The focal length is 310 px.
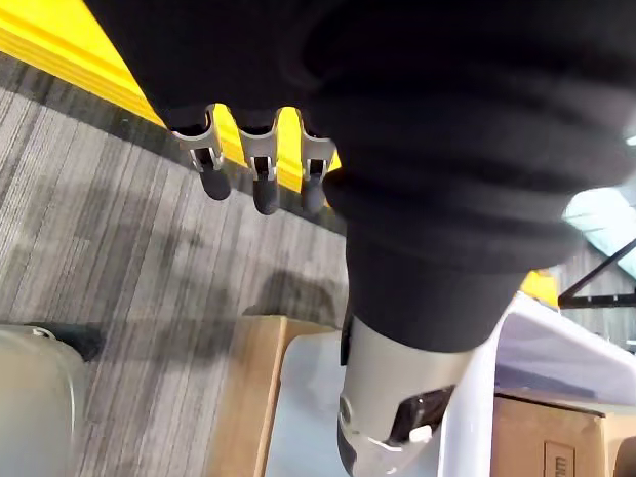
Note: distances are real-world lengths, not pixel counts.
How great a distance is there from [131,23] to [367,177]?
6.2 cm

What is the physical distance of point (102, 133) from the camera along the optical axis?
23.66 inches

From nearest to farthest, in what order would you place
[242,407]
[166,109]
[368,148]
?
[368,148] → [166,109] → [242,407]

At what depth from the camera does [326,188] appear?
0.080m

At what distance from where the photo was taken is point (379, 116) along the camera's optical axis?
56 millimetres

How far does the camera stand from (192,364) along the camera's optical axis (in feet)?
1.990

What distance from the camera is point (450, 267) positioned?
6.6 cm

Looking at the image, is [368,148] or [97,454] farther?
[97,454]

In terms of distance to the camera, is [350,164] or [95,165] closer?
[350,164]

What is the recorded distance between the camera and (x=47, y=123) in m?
0.564

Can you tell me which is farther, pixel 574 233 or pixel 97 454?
pixel 97 454

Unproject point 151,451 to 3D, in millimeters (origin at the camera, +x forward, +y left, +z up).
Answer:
(555, 302, -387)

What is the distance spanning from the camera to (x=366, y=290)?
8.4 centimetres

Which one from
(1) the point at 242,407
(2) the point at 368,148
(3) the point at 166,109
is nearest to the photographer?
(2) the point at 368,148

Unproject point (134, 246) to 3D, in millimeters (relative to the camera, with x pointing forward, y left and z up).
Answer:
(592, 344, -16)

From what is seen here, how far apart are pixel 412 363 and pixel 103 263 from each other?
0.629 meters

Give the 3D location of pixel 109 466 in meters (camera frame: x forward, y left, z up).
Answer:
(0.523, 0.358, -0.390)

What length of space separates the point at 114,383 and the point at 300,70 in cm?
65.7

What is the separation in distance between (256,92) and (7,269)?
630 millimetres

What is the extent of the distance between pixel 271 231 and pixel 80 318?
392mm

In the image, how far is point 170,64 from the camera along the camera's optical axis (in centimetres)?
8.0

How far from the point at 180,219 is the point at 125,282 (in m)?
0.154

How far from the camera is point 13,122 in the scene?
539 millimetres
